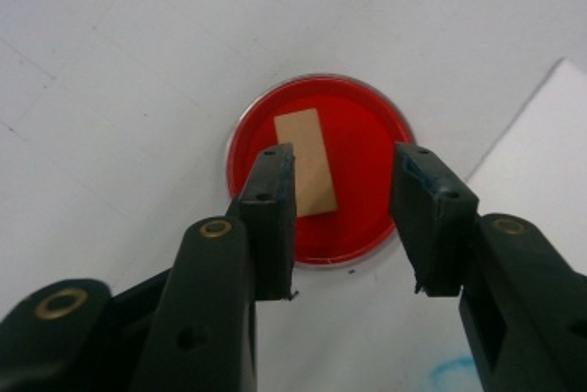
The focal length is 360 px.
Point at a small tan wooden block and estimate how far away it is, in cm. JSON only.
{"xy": [305, 160], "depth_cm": 13.2}
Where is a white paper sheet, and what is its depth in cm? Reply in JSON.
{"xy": [581, 178], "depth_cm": 15.3}
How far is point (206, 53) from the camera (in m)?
0.161
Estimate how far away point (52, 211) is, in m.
0.159
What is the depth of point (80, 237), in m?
0.158
